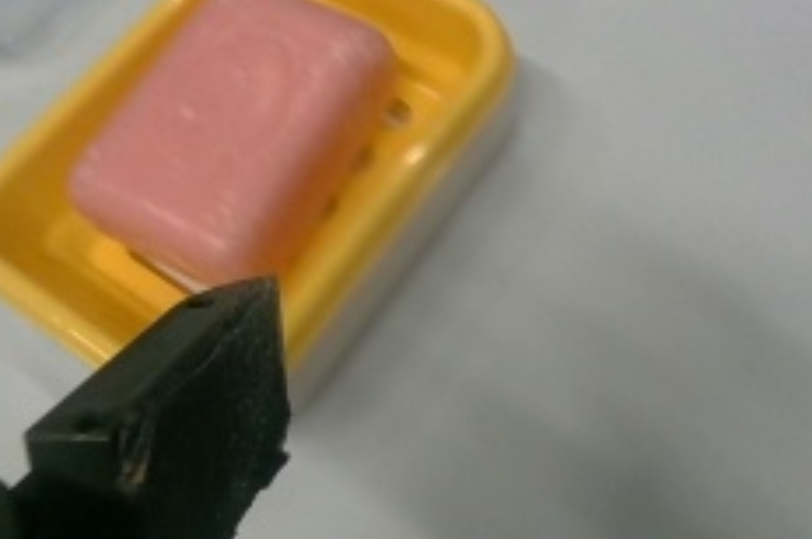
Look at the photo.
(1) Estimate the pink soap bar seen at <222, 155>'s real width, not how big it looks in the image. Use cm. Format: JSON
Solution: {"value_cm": 5.5}
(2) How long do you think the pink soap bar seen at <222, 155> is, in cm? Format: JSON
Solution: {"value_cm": 7.7}
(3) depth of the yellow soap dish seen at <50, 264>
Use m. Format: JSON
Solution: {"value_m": 0.192}
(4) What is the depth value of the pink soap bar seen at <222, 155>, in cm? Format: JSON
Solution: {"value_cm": 17.7}
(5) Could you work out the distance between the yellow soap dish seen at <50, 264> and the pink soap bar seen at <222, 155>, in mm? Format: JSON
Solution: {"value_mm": 57}
